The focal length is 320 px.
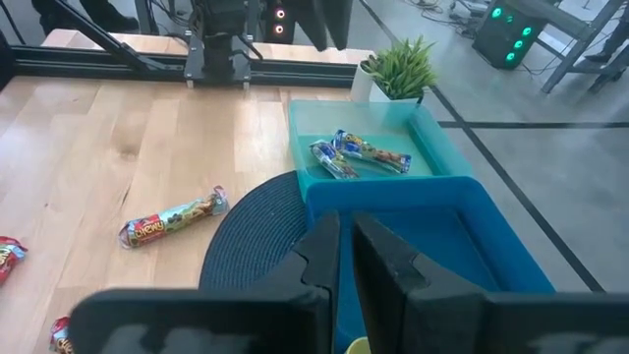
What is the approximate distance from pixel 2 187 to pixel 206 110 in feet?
1.017

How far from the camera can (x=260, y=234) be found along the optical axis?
0.425m

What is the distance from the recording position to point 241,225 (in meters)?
0.429

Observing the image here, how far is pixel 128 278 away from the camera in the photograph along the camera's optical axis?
14.06 inches

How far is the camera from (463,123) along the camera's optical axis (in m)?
2.550

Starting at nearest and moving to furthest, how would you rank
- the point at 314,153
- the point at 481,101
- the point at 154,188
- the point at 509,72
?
the point at 154,188 < the point at 314,153 < the point at 481,101 < the point at 509,72

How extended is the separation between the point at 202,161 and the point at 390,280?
0.478m

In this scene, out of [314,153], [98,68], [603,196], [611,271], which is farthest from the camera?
[603,196]

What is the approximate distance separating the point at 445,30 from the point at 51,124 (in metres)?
4.603

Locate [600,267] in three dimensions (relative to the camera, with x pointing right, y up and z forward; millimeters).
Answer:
(1550, -504, 1695)

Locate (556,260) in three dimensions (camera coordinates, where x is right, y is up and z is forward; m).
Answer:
(1.309, -0.459, 1.686)

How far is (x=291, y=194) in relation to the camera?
483mm

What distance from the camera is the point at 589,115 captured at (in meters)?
3.040

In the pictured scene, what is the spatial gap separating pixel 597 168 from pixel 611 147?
0.488m

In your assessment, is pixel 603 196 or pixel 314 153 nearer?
pixel 314 153

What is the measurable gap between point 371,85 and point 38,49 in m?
0.645

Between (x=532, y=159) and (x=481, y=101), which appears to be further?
(x=481, y=101)

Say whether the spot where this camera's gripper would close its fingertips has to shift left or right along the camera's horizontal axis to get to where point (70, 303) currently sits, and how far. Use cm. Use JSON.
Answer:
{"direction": "left", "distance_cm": 26.7}

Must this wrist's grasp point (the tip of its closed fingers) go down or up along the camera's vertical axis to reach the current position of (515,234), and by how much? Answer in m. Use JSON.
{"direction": "down", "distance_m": 0.057}

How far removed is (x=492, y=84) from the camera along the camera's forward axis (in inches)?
126.04

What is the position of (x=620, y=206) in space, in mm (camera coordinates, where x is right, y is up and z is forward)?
(2064, -216, 2107)

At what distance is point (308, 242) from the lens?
7.9 centimetres

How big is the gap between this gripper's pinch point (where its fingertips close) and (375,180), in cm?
32.9

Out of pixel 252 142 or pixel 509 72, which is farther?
pixel 509 72

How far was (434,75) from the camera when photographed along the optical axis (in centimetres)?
57.8

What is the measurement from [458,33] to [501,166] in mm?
2724

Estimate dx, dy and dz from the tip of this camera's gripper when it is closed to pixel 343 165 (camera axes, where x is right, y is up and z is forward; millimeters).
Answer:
(37, 33, 398)
